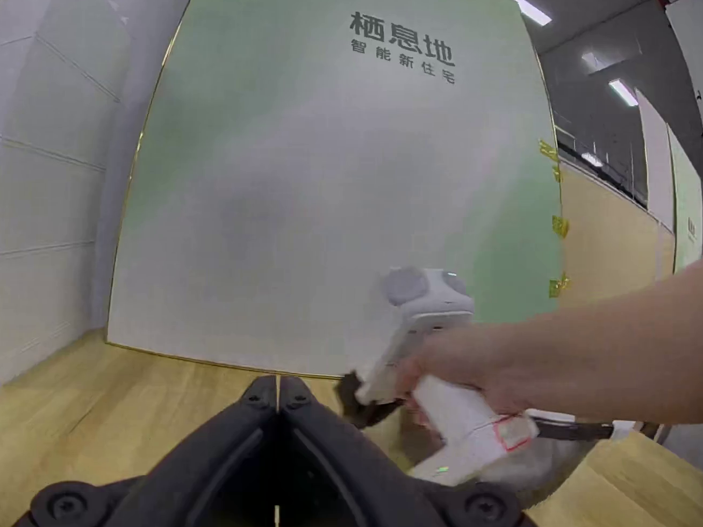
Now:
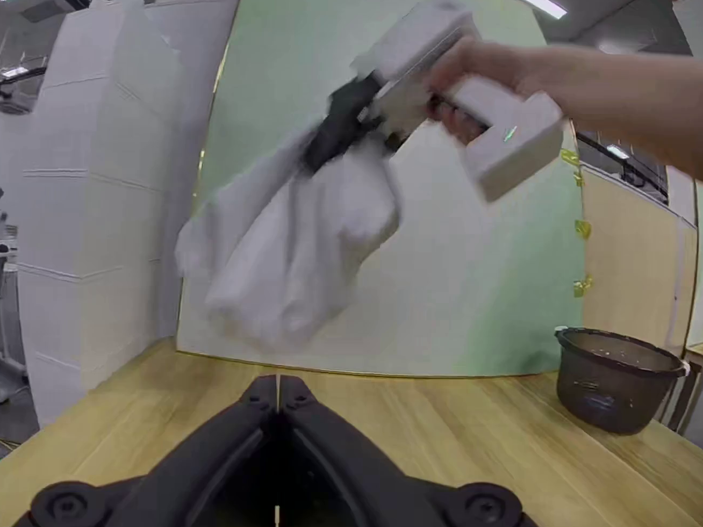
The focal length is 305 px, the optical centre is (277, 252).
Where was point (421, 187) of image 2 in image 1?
[385, 171]
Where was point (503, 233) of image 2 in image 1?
[475, 226]
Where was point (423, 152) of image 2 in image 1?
[393, 138]
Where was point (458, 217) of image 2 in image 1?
[425, 206]
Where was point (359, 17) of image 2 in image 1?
out of view
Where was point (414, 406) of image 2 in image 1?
hidden
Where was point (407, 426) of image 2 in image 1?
hidden
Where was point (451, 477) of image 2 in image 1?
hidden
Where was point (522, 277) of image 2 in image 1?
[495, 274]
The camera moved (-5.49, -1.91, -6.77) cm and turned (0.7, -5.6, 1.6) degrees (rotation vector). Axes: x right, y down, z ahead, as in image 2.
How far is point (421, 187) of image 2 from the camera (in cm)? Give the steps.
In image 1: (385, 171)
Lens distortion: too large to triangulate
Depth ≈ 65.6 cm
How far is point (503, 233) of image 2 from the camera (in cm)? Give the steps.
In image 1: (475, 226)
Lens distortion: too large to triangulate
Depth ≈ 64.4 cm
